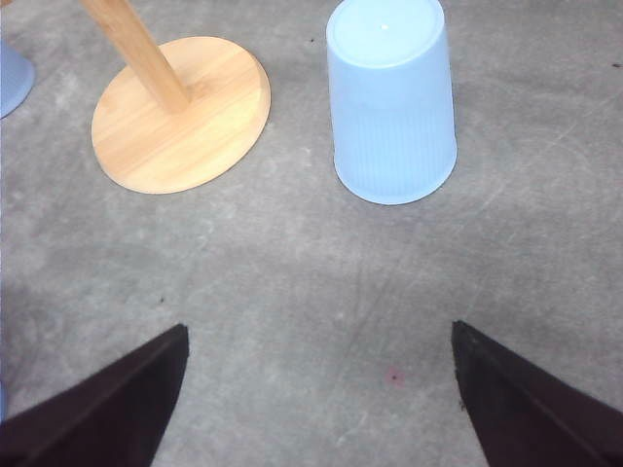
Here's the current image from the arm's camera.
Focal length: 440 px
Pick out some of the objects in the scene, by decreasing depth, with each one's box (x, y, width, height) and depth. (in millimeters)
light blue plastic cup: [0, 41, 35, 77]; 403 mm
round wooden stand: [82, 0, 188, 194]; 345 mm
light blue plastic cup: [327, 0, 130, 204]; 215 mm

